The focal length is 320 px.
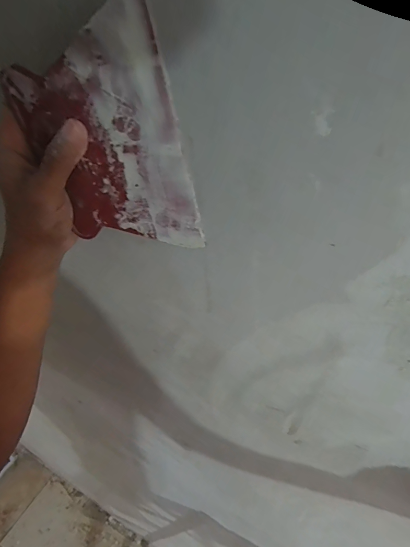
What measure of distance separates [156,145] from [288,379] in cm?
25.9

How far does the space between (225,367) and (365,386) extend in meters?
0.148

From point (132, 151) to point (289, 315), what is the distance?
185 mm

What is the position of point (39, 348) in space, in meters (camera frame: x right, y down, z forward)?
(-0.174, 0.079, 0.339)

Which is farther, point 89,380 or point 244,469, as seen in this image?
point 89,380

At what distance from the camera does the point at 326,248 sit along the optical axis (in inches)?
9.00

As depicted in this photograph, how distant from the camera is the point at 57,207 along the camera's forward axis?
0.826 feet

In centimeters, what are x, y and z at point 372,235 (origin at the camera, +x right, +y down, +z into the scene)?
(10.8, -2.5, 21.0)

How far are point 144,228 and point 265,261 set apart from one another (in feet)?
0.353

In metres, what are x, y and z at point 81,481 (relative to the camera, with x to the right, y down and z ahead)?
(-0.581, 0.978, 1.497)

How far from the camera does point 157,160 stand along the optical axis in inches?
9.56

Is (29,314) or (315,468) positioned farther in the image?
(315,468)

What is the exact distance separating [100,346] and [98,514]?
172.6cm

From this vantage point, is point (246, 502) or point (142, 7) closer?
point (142, 7)

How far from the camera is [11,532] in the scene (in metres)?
1.744

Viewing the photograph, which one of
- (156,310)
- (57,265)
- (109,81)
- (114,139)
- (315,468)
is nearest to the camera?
(109,81)

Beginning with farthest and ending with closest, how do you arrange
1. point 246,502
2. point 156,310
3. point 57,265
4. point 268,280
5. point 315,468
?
point 246,502 → point 315,468 → point 156,310 → point 57,265 → point 268,280

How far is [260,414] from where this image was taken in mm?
404

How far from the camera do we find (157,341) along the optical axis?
1.372ft

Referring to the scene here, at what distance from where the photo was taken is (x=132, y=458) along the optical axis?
81.0 cm

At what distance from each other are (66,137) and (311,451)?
425 millimetres

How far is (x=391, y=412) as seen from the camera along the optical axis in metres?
0.297

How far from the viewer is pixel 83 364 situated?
2.214ft
